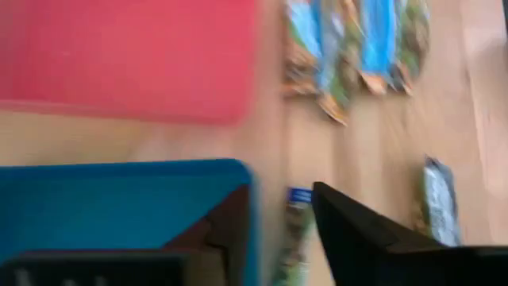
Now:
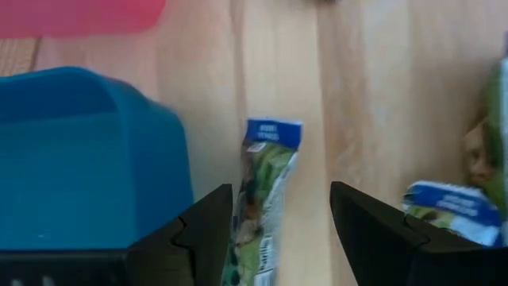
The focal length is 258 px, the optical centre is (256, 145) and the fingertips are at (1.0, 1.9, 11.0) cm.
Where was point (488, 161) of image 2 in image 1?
[423, 220]
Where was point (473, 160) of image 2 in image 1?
[417, 220]
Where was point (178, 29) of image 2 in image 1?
[246, 129]
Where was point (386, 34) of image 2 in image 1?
[369, 145]
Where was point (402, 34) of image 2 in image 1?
[377, 146]
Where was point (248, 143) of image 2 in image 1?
[291, 202]
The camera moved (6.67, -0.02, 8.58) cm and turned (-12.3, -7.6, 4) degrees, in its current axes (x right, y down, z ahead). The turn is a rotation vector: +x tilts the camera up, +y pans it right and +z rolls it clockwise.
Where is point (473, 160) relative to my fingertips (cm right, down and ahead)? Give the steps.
Same point in image 1: (417, 220)
Lens distortion: small
Without the rotation = (417, 220) rotated by (12.3, 7.6, -4) degrees = (465, 154)
Parallax in x = 465 - 473 = -8 px, too small to triangulate
Estimated depth ≈ 12.7 cm
Right of the camera ≈ 10.9 cm
Down from the camera ≈ 0.7 cm
From the fingertips = (right, down, depth) - fingertips = (10.9, 0.7, 12.7) - (1.0, 1.9, 11.0) = (9.9, -1.2, 1.7) cm
Between the fingers? no
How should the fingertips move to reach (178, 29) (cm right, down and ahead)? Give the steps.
Same point in image 1: (246, 129)
Lens distortion: small
Without the rotation = (246, 129) rotated by (12.3, 7.6, -4) degrees = (278, 71)
Parallax in x = 278 - 178 = 100 px
Pixels from centre = 278 - 256 = 22 px
Depth = (focal length * move right - pixels from centre * move ahead) / parallax = (258 * 6.67 - 22 * 8.58) / 100 = (1720.86 - 188.76) / 100 = 1532.1 / 100 = 15.3 cm
Right of the camera = (x - centre x) * depth / focal length = (178 - 256) * 15.3 / 258 = -4.6 cm
Down from the camera = (y - centre y) * depth / focal length = (29 - 145) * 15.3 / 258 = -6.9 cm
From the fingertips = (right, down, depth) - fingertips = (-4.6, -6.9, 15.3) - (1.0, 1.9, 11.0) = (-5.6, -8.8, 4.3) cm
Between the fingers? no
